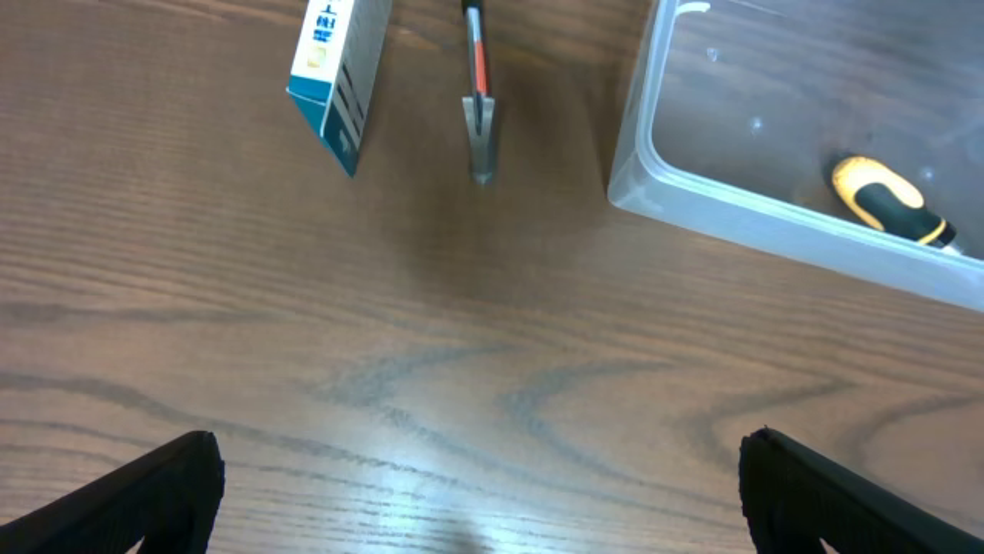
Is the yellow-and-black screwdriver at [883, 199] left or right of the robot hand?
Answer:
right
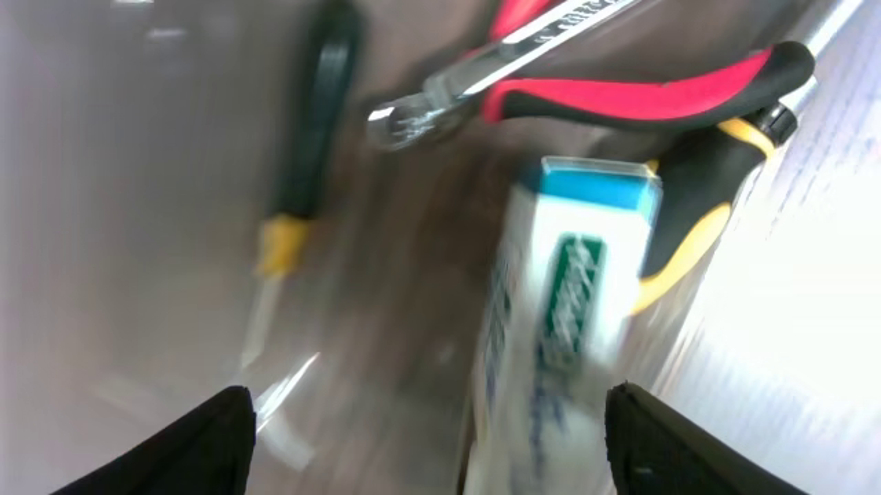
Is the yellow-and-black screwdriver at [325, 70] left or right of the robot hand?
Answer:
left
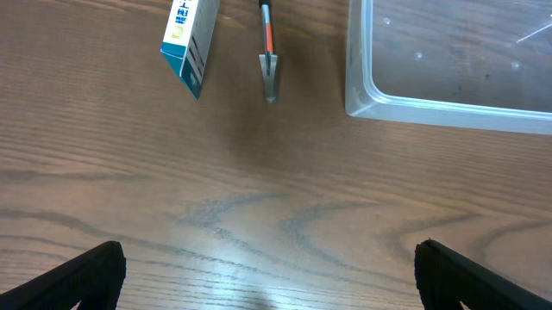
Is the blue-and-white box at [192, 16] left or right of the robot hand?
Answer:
left
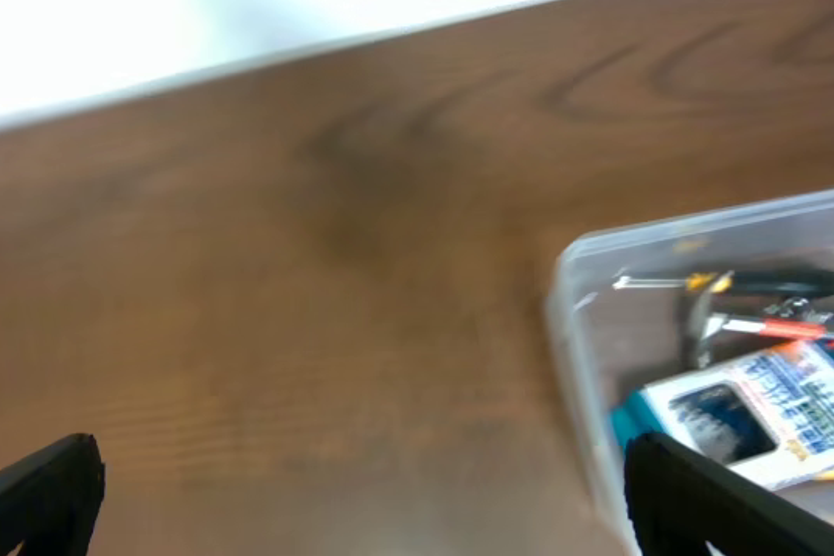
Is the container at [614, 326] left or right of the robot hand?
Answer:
right
